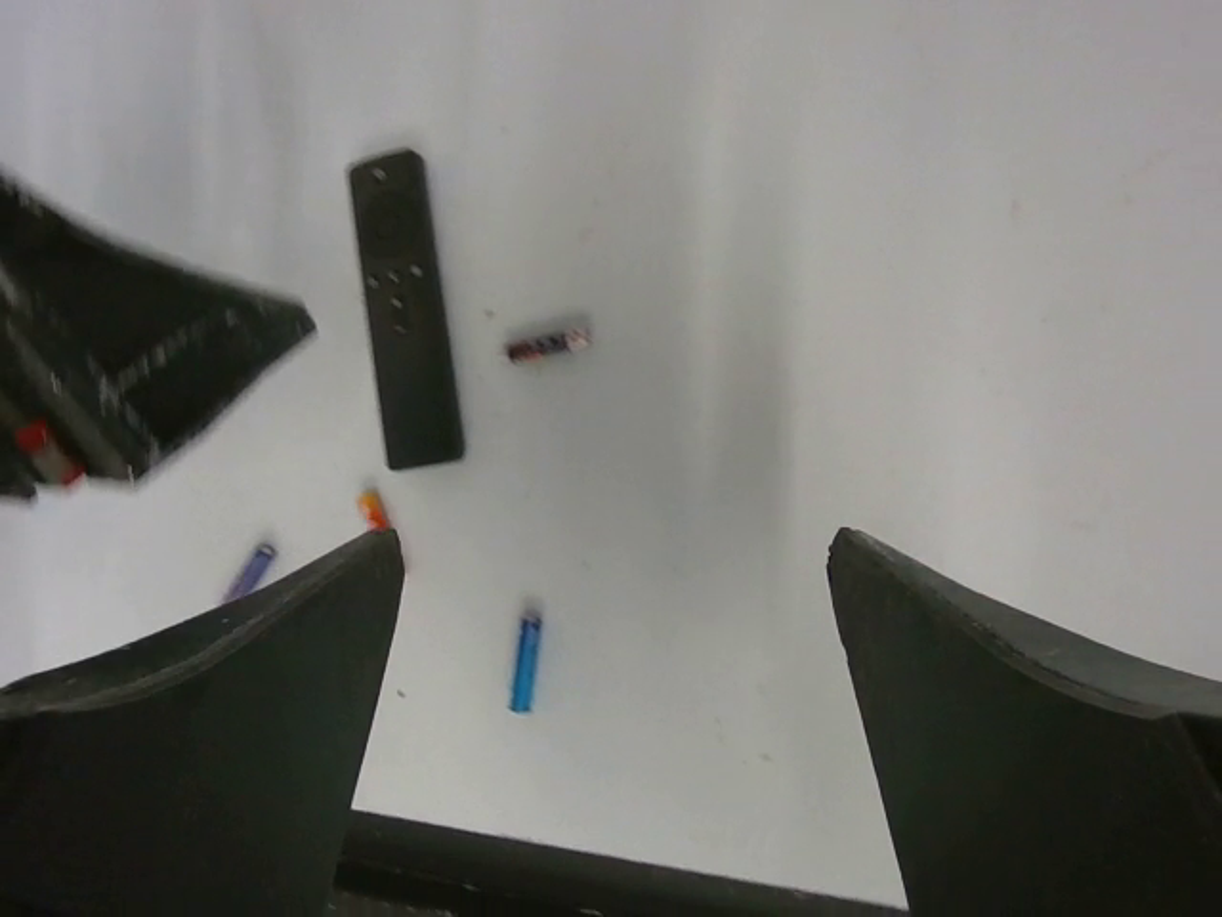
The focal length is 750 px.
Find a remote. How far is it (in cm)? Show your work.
Position in the image: (396, 247)
Edge pixels: (384, 155), (427, 463)
Size in pixels = sqrt((427 - 384)^2 + (463 - 155)^2) = 311 px
Actual size: about 14.8 cm
Depth = focal length * actual size / size in pixels = 750 * 14.8 / 311 = 35.7 cm
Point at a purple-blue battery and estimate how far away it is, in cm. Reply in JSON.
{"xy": [256, 568], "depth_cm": 37.7}
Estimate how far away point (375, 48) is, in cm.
36.5
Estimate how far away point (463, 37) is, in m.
0.353
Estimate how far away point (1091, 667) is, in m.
0.080
